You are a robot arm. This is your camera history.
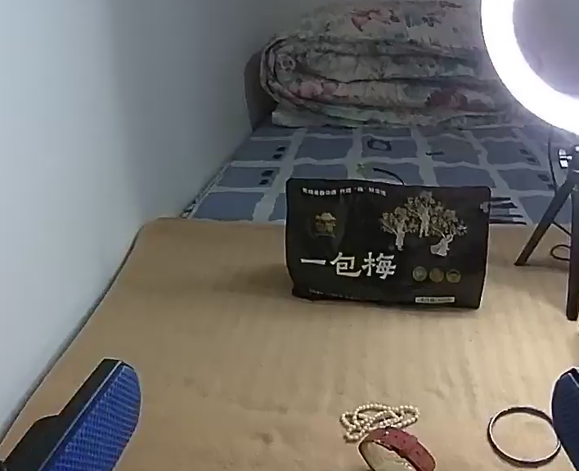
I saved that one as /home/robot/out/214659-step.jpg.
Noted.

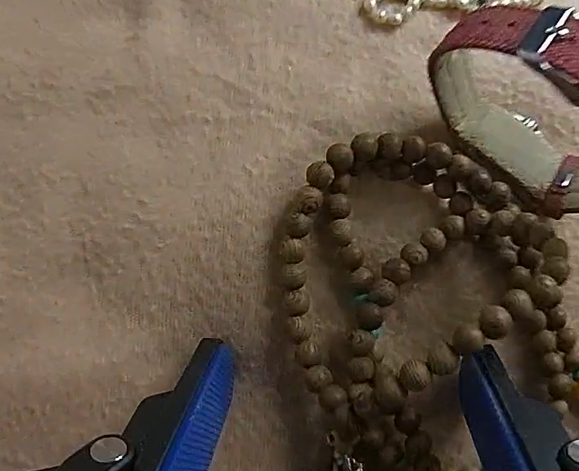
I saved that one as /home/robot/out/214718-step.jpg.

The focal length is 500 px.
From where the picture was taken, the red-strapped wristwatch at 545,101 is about fourteen centimetres away.
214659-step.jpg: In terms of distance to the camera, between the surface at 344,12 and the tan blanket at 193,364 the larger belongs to the surface at 344,12.
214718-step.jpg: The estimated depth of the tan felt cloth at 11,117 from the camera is thirteen centimetres.
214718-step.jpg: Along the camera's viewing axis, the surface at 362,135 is twelve centimetres out.
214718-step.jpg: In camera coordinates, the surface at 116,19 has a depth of fourteen centimetres.
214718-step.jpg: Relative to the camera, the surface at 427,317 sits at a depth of twelve centimetres.
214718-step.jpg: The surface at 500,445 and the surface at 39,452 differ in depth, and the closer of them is the surface at 500,445.
